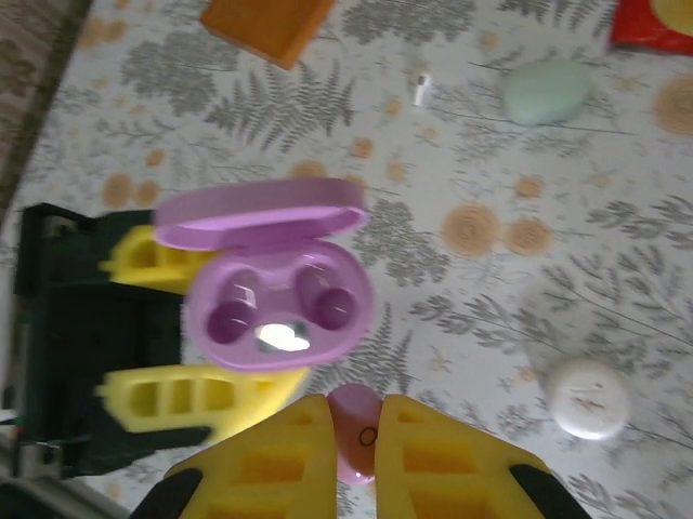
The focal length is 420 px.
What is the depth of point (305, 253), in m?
0.135
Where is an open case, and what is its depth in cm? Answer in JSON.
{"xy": [279, 303], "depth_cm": 13.2}
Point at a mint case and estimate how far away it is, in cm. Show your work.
Position in the image: (547, 92)
Edge pixels: (543, 60), (552, 122)
Apparent span = √((552 − 543)² + (122 − 60)²) = 63 px
True span ≈ 4.6 cm
Distance = focal length × true span / apparent span = 420 × 4.6 / 63 = 30.7 cm
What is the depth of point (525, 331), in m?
0.298
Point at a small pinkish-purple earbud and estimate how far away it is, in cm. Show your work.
Position in the image: (355, 430)
Edge pixels: (354, 383), (354, 483)
Apparent span = 483 − 383 = 100 px
True span ≈ 2.0 cm
Distance = focal length × true span / apparent span = 420 × 2.0 / 100 = 8.4 cm
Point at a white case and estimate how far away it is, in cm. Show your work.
Position in the image: (586, 398)
Edge pixels: (580, 358), (594, 439)
Apparent span = √((594 − 580)² + (439 − 358)²) = 82 px
True span ≈ 4.9 cm
Distance = focal length × true span / apparent span = 420 × 4.9 / 82 = 25.1 cm
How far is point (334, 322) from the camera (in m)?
0.134
